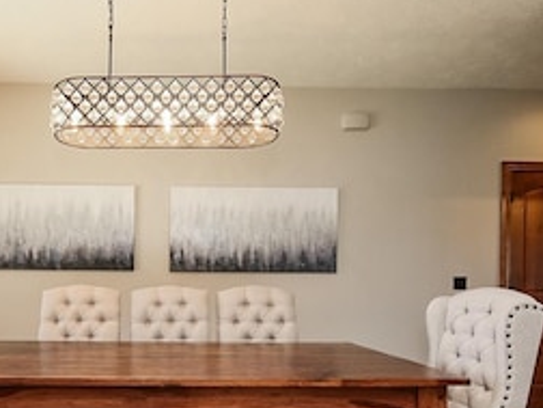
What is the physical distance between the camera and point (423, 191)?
16.6 ft

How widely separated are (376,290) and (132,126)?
2.91 m

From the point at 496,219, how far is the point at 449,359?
2719 mm

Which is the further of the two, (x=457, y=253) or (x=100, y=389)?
(x=457, y=253)

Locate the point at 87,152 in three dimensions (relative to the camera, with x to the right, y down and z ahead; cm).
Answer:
(-150, -41, 452)

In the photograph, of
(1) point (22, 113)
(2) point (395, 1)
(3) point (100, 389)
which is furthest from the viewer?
(1) point (22, 113)

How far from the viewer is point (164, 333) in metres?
3.06

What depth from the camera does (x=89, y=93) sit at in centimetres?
253

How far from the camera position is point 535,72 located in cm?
496

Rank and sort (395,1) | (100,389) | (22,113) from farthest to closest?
(22,113), (395,1), (100,389)

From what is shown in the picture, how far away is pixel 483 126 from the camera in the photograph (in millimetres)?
5241

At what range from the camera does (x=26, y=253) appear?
430 cm

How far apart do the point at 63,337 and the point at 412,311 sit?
3002 millimetres

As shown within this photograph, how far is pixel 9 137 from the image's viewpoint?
4436mm

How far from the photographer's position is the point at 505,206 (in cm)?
514

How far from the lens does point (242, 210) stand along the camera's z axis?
15.4 ft

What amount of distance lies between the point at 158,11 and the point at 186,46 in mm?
503

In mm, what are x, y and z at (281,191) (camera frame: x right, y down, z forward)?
(34, -74, 4778)

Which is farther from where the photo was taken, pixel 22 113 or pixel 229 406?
pixel 22 113

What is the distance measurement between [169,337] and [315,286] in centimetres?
192

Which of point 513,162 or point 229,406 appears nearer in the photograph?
point 229,406

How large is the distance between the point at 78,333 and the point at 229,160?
217cm

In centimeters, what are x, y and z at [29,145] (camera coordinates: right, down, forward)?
(-196, -46, 445)
